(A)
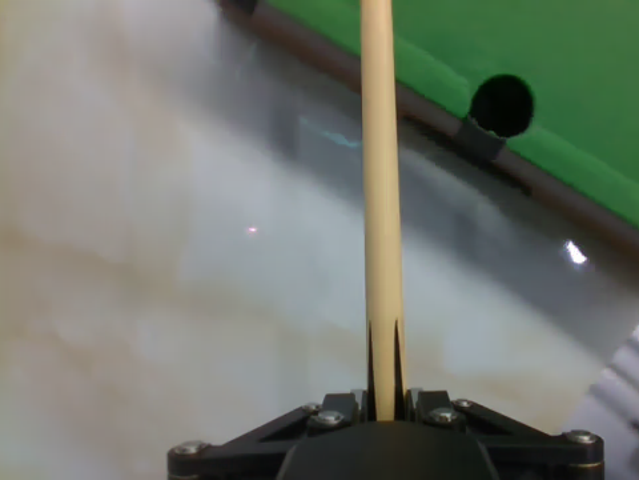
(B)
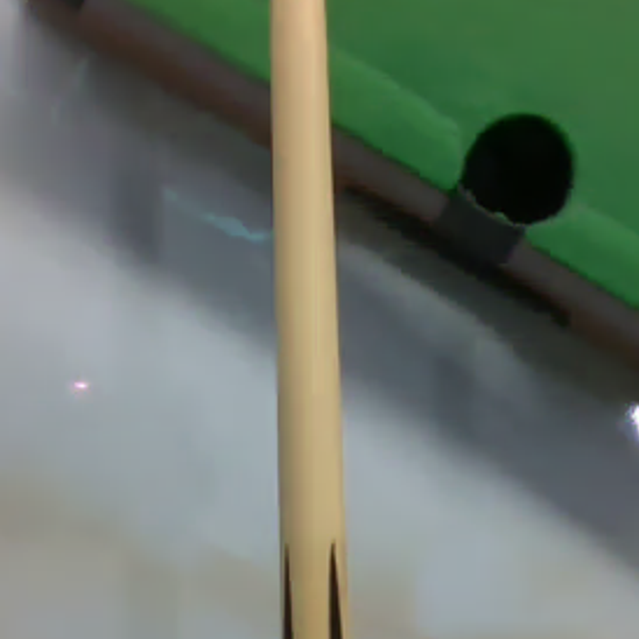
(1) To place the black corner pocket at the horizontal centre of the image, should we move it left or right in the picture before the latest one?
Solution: left
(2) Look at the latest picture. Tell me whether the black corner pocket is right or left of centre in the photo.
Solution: right
